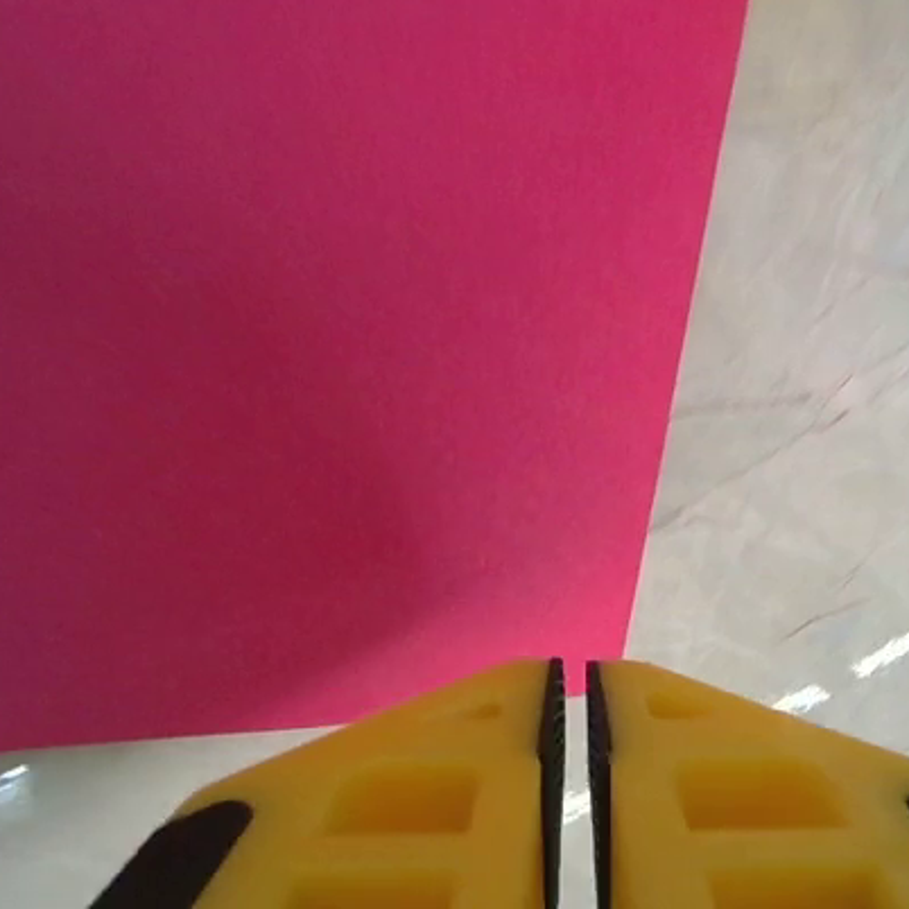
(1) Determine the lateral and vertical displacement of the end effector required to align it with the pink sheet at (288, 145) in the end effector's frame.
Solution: left: 2.9 centimetres / up: 5.3 centimetres
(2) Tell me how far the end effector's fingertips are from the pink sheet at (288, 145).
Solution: 6.5 centimetres
